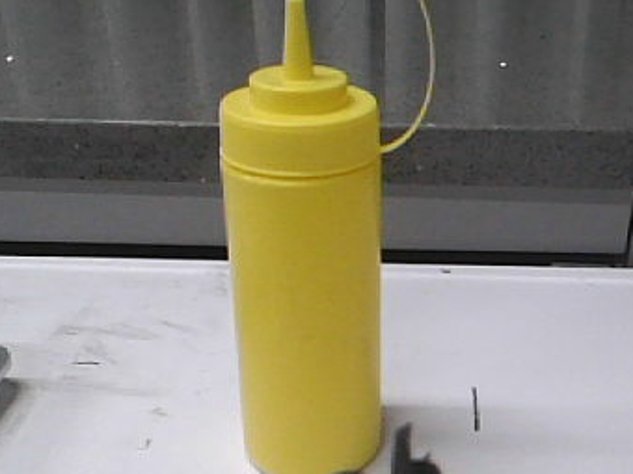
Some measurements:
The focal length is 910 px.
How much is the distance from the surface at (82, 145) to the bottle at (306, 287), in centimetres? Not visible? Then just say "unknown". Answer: 28.0
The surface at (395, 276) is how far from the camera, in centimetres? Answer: 58.5
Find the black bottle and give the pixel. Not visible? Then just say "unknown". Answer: unknown
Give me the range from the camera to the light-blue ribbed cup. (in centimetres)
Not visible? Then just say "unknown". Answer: unknown
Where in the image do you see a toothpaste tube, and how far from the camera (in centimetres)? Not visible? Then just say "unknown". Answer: unknown
